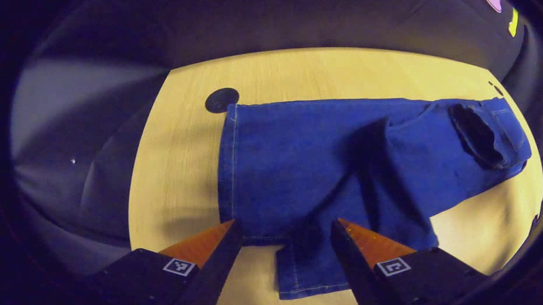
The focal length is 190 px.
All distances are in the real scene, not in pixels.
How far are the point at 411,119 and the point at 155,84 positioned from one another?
42.7 centimetres

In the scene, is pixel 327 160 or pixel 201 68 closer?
pixel 327 160

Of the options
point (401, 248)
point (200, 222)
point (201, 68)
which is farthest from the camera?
point (201, 68)

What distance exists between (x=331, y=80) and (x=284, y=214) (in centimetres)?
21.5

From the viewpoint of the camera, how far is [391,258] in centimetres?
7.0

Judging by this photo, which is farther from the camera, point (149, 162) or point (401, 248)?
point (149, 162)

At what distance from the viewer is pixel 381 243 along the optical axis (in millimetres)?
92

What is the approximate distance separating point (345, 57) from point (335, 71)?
0.050 m

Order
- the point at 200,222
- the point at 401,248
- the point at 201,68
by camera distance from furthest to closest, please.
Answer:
the point at 201,68 > the point at 200,222 > the point at 401,248

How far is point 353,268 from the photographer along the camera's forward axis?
0.086 metres

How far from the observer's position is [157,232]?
0.177 m

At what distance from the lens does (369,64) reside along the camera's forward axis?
9.97 inches

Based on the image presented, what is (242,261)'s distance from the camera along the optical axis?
0.513 ft

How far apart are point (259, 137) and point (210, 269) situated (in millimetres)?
161

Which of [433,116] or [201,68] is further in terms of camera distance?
[201,68]

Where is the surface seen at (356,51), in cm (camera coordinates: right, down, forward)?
(15.2, -20.8, 26.6)

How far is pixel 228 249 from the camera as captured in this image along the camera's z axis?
113 mm

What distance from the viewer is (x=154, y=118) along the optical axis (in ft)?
0.816

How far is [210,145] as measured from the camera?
216 millimetres

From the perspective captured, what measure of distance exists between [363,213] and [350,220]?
15 mm

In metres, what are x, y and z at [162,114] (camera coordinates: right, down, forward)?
(-0.171, -0.062, 0.248)

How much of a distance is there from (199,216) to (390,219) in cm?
19.9

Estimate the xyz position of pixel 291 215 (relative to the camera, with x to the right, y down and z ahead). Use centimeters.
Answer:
(1.8, 7.0, 17.1)
